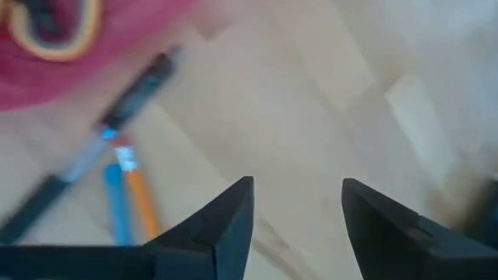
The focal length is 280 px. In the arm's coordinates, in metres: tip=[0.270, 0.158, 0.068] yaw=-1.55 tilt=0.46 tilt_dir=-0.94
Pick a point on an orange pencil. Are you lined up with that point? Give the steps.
Orange pencil: pixel (141, 201)
Going straight down, the gripper lands at: (239, 161)
Gap right in the image ~ -0.062 m
Gap up in the image ~ -0.020 m
Image right, in the arm's axes = (cos(yaw), sin(yaw)) = (cos(-1.55), sin(-1.55)) = (0.021, -1.000)
Image up, in the arm's axes = (-sin(yaw), cos(yaw)) = (1.000, 0.021)
Move = gap right * image right + gap up * image up = -0.062 * (0.021, -1.000) + (-0.020) * (1.000, 0.021) = (-0.021, 0.062) m
Goal = tip + move = (0.270, 0.158) + (-0.021, 0.062) = (0.249, 0.220) m
Length of the move = sqrt((-0.021)**2 + 0.062**2) = 0.065 m
Lined up (within 0.02 m)? 0.065 >= 0.02, so no
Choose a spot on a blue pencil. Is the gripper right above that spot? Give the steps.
Blue pencil: pixel (115, 196)
Going straight down, the gripper lands at: (239, 161)
Gap right in the image ~ -0.076 m
Gap up in the image ~ -0.016 m
Image right, in the arm's axes = (cos(yaw), sin(yaw)) = (cos(-1.55), sin(-1.55)) = (0.021, -1.000)
Image up, in the arm's axes = (-sin(yaw), cos(yaw)) = (1.000, 0.021)
Move = gap right * image right + gap up * image up = -0.076 * (0.021, -1.000) + (-0.016) * (1.000, 0.021) = (-0.018, 0.076) m
Goal = tip + move = (0.270, 0.158) + (-0.018, 0.076) = (0.252, 0.234) m
Length of the move = sqrt((-0.018)**2 + 0.076**2) = 0.078 m
Lined up (within 0.02 m)? 0.078 >= 0.02, so no
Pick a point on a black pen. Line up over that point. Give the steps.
Black pen: pixel (129, 104)
Going straight down, the gripper lands at: (239, 161)
Gap right in the image ~ -0.066 m
Gap up in the image ~ 0.037 m
Image right, in the arm's axes = (cos(yaw), sin(yaw)) = (cos(-1.55), sin(-1.55)) = (0.021, -1.000)
Image up, in the arm's axes = (-sin(yaw), cos(yaw)) = (1.000, 0.021)
Move = gap right * image right + gap up * image up = -0.066 * (0.021, -1.000) + 0.037 * (1.000, 0.021) = (0.036, 0.067) m
Goal = tip + move = (0.270, 0.158) + (0.036, 0.067) = (0.306, 0.225) m
Length of the move = sqrt(0.036**2 + 0.067**2) = 0.076 m
Lined up before moving (within 0.02 m)? 0.076 >= 0.02, so no
